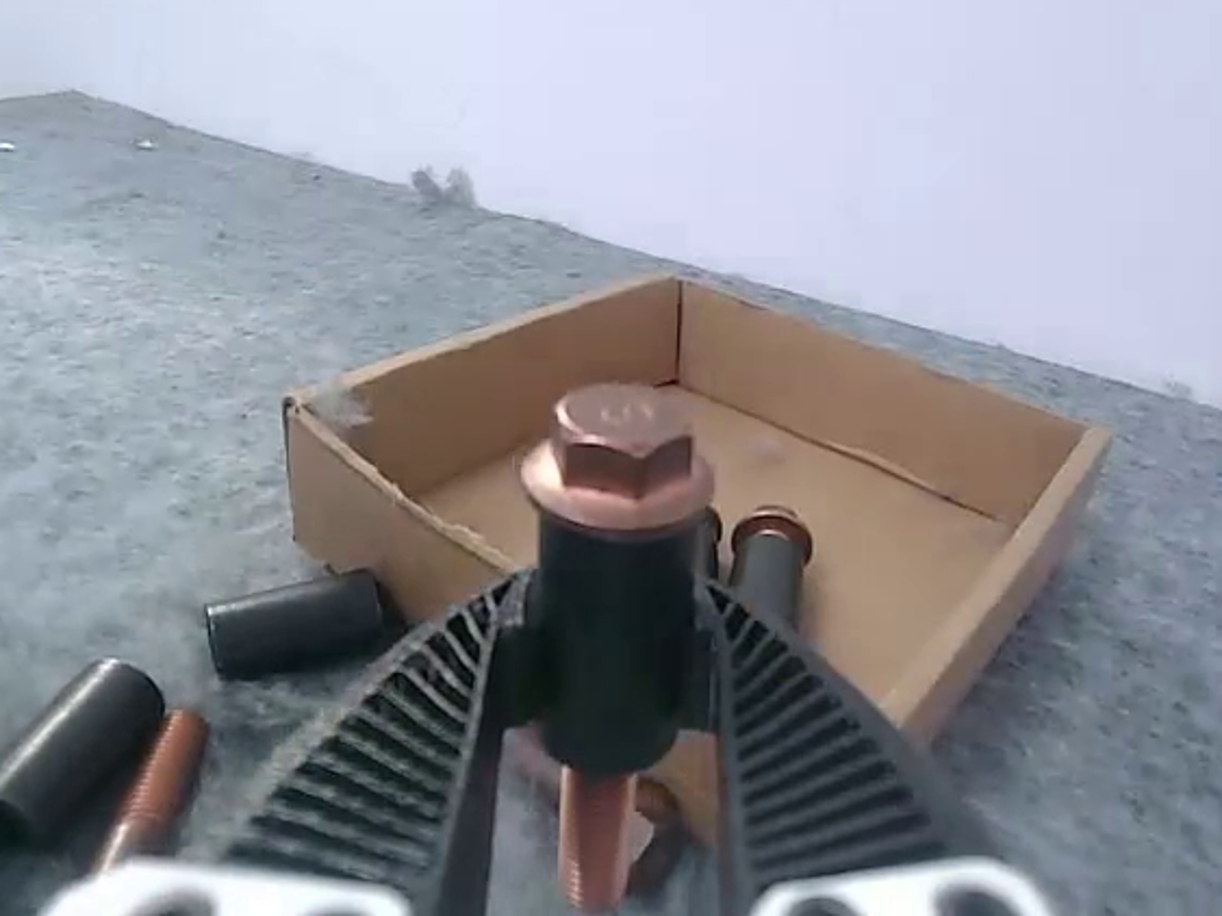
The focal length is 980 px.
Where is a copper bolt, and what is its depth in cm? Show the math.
Pixel: (155, 802)
Endpoints: (132, 786), (181, 809)
Size in the image = √((181 − 132)² + (809 − 786)²) = 54 px
Physical size ≈ 1.0 cm
Distance from the camera = focal length × physical size ÷ size in the image = 980 × 1.0 ÷ 54 = 18.1 cm
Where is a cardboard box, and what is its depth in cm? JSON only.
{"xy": [940, 491], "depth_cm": 30.3}
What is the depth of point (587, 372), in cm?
31.3
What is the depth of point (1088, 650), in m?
0.248
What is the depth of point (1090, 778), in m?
0.211
